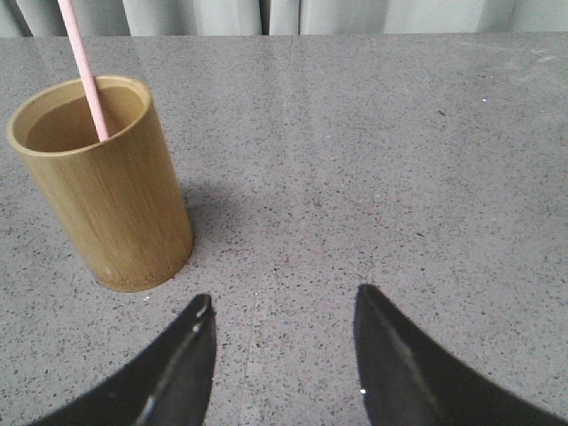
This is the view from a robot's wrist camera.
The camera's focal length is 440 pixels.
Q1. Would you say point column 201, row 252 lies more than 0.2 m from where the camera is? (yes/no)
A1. Yes

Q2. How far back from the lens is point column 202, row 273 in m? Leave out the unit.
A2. 0.324

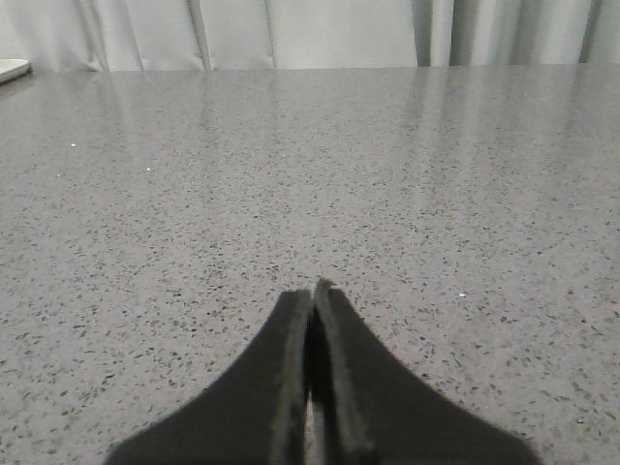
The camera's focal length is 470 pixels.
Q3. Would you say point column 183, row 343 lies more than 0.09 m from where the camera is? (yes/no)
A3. Yes

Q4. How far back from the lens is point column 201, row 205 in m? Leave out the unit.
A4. 0.310

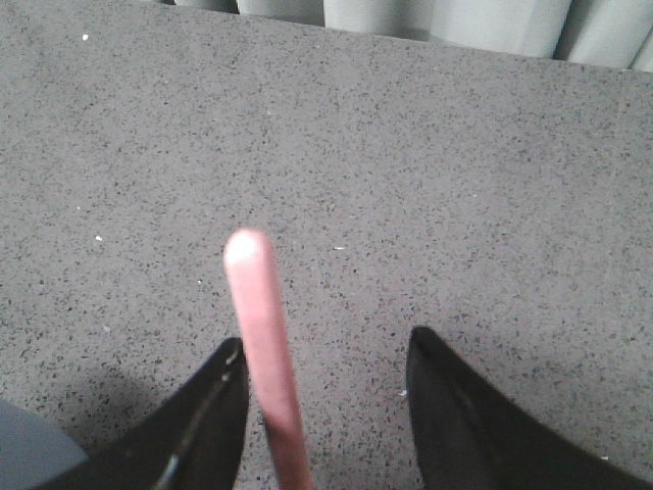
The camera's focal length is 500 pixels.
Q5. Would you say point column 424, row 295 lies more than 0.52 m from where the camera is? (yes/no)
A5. No

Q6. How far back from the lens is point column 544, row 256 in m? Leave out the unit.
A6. 0.302

